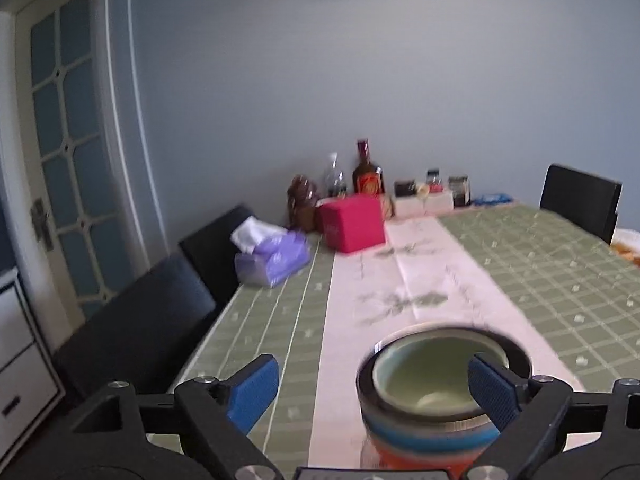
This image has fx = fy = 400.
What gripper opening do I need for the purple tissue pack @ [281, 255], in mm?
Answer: 96
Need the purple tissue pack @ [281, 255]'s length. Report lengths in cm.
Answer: 18.0
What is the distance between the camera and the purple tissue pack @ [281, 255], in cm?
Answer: 84.3
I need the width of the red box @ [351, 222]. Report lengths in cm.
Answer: 16.1
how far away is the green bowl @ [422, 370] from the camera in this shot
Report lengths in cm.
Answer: 31.0
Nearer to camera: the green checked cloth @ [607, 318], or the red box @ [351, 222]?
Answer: green checked cloth
